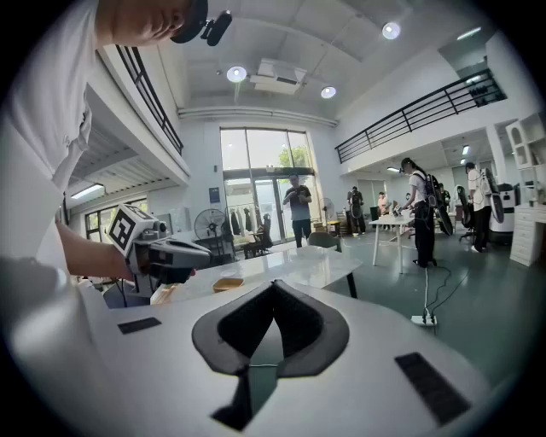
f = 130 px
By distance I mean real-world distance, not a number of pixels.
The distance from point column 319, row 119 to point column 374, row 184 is 4.39 m.
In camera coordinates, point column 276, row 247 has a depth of 3.97 m.
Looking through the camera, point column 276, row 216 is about 4.31 m away.
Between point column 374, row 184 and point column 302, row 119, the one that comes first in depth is point column 302, row 119.
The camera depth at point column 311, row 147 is 4.64 m.
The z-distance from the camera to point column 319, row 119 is 4.41 m.
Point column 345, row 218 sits 4.07 m from the camera.
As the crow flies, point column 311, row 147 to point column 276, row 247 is 4.01 m.
